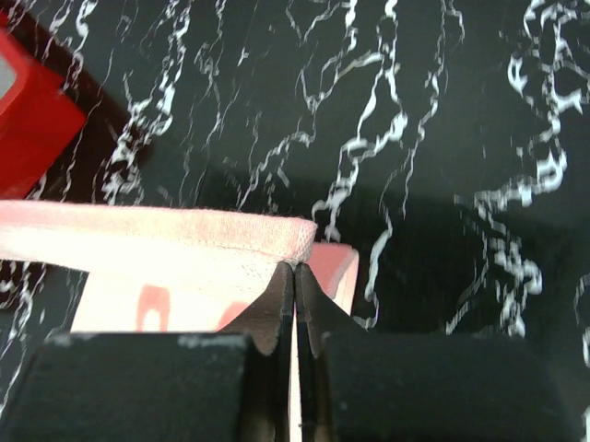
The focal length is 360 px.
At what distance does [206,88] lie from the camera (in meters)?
0.335

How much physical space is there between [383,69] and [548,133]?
4.98 inches

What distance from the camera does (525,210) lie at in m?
0.237

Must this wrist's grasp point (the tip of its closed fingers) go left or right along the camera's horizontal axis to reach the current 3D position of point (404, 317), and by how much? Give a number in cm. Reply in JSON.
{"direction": "right", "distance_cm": 7.4}

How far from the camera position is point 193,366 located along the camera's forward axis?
32 millimetres

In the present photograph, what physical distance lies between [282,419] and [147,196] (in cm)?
30.5

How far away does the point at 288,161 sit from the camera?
29.6cm

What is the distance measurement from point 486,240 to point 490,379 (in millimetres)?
236

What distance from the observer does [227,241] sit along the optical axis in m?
0.154

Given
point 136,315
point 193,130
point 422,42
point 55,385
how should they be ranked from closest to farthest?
point 55,385
point 422,42
point 136,315
point 193,130

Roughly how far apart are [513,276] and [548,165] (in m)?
0.079

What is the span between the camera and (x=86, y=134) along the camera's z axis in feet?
1.214

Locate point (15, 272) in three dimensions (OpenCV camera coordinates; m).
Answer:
(-0.288, 0.048, 0.363)

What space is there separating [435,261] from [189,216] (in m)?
0.169

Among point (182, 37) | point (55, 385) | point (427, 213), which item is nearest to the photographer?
point (55, 385)

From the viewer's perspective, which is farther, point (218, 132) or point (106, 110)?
point (106, 110)

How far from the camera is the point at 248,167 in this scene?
30.6 cm

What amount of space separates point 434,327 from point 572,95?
18.3cm

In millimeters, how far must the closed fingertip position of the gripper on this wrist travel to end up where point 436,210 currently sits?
147

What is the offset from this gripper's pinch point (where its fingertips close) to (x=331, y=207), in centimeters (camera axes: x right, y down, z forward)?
(2.7, -3.3, 12.8)

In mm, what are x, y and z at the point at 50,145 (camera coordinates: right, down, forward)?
(-245, -79, 352)

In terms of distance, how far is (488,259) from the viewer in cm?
23.9

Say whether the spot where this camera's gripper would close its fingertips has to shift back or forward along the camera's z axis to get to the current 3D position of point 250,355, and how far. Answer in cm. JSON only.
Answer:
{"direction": "back", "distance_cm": 11.0}

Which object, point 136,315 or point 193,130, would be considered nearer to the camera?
point 136,315

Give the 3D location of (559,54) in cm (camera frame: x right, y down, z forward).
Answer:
(18.2, -11.9, 25.0)

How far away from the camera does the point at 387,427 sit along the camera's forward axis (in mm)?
29

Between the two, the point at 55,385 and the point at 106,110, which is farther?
the point at 106,110
